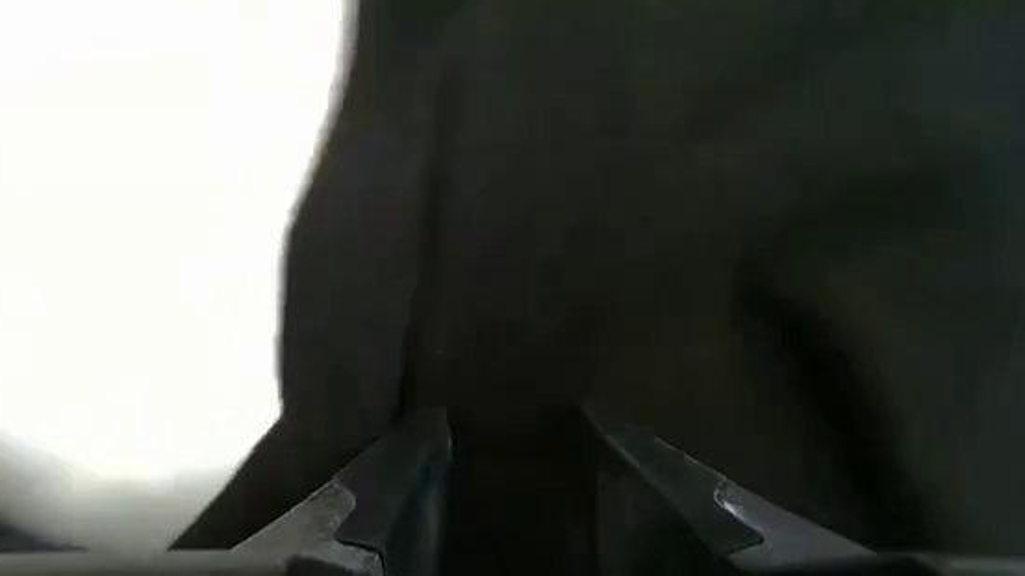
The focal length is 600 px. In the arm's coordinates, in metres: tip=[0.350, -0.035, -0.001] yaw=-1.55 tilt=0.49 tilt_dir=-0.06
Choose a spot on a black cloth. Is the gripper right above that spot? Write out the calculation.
Black cloth: pixel (514, 391)
Where the gripper would land: (505, 433)
Error right in the picture ≈ 0.002 m
Error up in the picture ≈ 0.008 m
Picture right, in the arm's axes = (cos(yaw), sin(yaw)) = (cos(-1.55), sin(-1.55)) = (0.021, -1.000)
Picture up, in the arm's axes = (-sin(yaw), cos(yaw)) = (1.000, 0.021)
Move = error right × picture right + error up × picture up = 0.002 × (0.021, -1.000) + 0.008 × (1.000, 0.021) = (0.008, -0.002) m
Goal = tip + move = (0.350, -0.035) + (0.008, -0.002) = (0.358, -0.037) m
Length of the move = √(0.008² + (-0.002)²) = 0.008 m
Lined up (within 0.02 m)? 0.008 < 0.02, so yes
